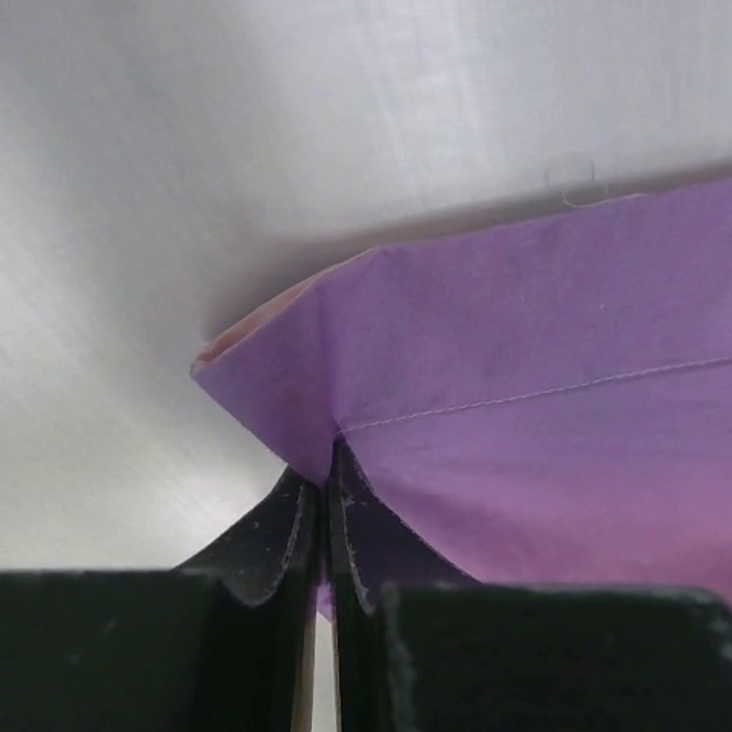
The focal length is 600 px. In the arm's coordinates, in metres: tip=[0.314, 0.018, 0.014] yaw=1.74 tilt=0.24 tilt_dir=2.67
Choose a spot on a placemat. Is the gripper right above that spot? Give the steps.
Placemat: pixel (584, 369)
Going straight down, the gripper lands at: (324, 453)
Error right in the image ≈ 0.063 m
Error up in the image ≈ 0.020 m
Image right, in the arm's axes = (cos(yaw), sin(yaw)) = (cos(1.74), sin(1.74)) = (-0.168, 0.986)
Image up, in the arm's axes = (-sin(yaw), cos(yaw)) = (-0.986, -0.168)
Move = error right × image right + error up × image up = 0.063 × (-0.168, 0.986) + 0.020 × (-0.986, -0.168) = (-0.030, 0.059) m
Goal = tip + move = (0.314, 0.018) + (-0.030, 0.059) = (0.284, 0.077) m
Distance to move = √((-0.030)² + 0.059²) = 0.066 m
Lined up (within 0.02 m)? 0.066 ≥ 0.02, so no
